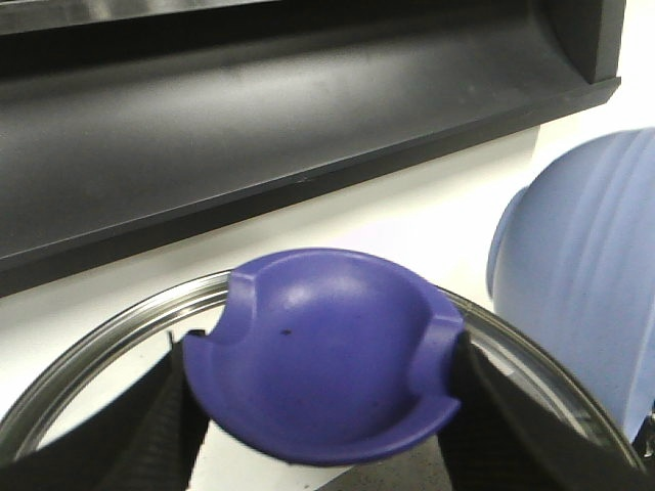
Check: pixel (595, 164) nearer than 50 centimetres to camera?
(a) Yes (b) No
a
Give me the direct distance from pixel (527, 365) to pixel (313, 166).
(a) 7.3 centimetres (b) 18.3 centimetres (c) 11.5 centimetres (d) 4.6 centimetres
b
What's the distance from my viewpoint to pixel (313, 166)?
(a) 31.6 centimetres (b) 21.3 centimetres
a
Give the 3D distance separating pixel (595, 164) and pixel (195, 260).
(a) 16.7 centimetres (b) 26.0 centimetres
b
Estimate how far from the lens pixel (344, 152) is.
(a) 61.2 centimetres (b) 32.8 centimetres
b
